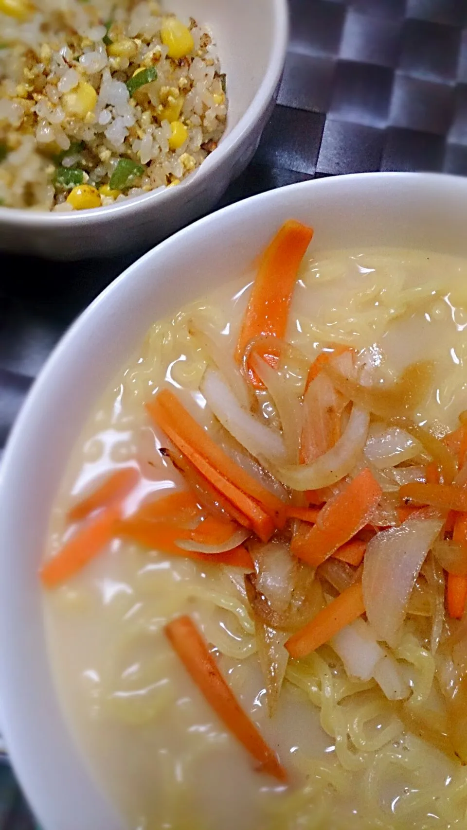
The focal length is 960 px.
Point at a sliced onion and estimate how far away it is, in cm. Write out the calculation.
Position in the image: (395, 573)
Edge pixels: (375, 634), (414, 516)
Apparent size = √((414 - 375)² + (634 - 516)²) = 124 px
Real size ≈ 3.3 cm
Distance = focal length · real size / apparent size = 960 · 3.3 / 124 = 25.5 cm
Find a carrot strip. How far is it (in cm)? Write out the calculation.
Position in the image: (273, 291)
Edge pixels: (250, 379), (296, 222)
Apparent size = √((296 - 250)² + (379 - 222)²) = 164 px
Real size ≈ 4.8 cm
Distance = focal length · real size / apparent size = 960 · 4.8 / 164 = 28.1 cm
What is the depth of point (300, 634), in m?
0.26
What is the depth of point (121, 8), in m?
0.30
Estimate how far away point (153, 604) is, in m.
0.27
